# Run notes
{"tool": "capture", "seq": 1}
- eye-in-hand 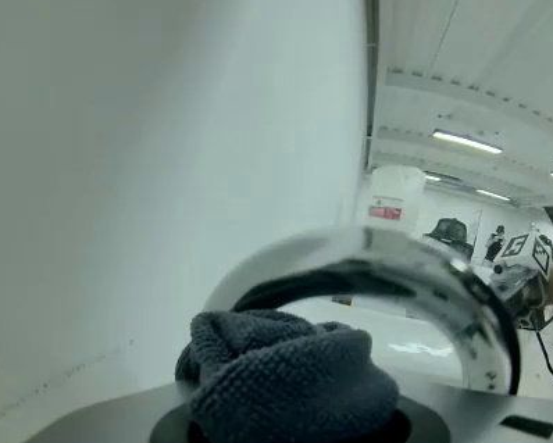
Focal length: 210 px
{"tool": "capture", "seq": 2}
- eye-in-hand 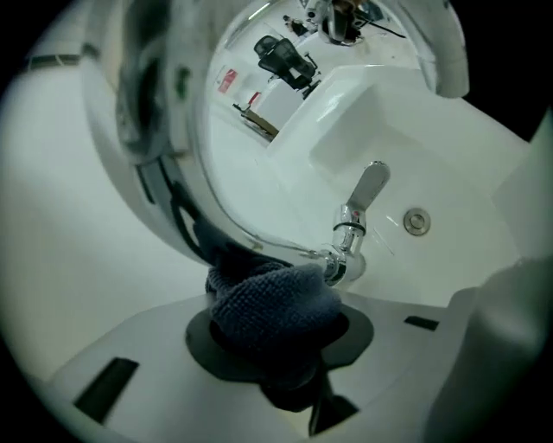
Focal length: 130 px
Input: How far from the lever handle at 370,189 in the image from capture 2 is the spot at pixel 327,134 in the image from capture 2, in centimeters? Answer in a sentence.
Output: The straight-line distance between the spot at pixel 327,134 in the image from capture 2 and the lever handle at 370,189 in the image from capture 2 is 29 cm.
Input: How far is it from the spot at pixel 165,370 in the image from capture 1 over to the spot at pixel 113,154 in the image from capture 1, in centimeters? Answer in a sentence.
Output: As the crow flies, the spot at pixel 165,370 in the image from capture 1 to the spot at pixel 113,154 in the image from capture 1 is 16 cm.
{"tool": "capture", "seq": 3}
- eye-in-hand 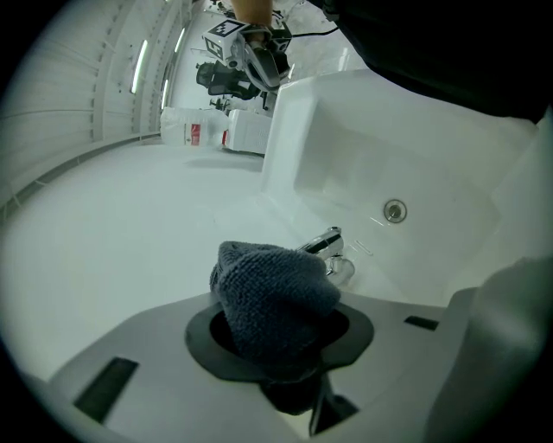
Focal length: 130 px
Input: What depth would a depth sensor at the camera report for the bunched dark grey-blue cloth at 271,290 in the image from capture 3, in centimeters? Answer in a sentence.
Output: In camera coordinates, the bunched dark grey-blue cloth at 271,290 in the image from capture 3 has a depth of 7 cm.
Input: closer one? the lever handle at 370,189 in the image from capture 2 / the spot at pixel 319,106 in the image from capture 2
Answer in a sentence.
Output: In the depth comparison of the lever handle at 370,189 in the image from capture 2 and the spot at pixel 319,106 in the image from capture 2, the closer one is the lever handle at 370,189 in the image from capture 2.
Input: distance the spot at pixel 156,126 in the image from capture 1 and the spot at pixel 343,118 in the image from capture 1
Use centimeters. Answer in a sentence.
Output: The straight-line distance between the spot at pixel 156,126 in the image from capture 1 and the spot at pixel 343,118 in the image from capture 1 is 88 cm.
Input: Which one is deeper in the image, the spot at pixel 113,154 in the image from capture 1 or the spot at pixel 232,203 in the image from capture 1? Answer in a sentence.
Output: Between the spot at pixel 232,203 in the image from capture 1 and the spot at pixel 113,154 in the image from capture 1, the object deeper in the scene is the spot at pixel 232,203 in the image from capture 1.
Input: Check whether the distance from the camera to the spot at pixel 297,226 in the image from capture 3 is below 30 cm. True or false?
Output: false
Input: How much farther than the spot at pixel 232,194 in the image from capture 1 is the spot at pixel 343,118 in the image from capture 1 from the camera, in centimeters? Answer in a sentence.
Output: From the viewpoint, the spot at pixel 343,118 in the image from capture 1 is farther than the spot at pixel 232,194 in the image from capture 1 by approximately 64 cm.
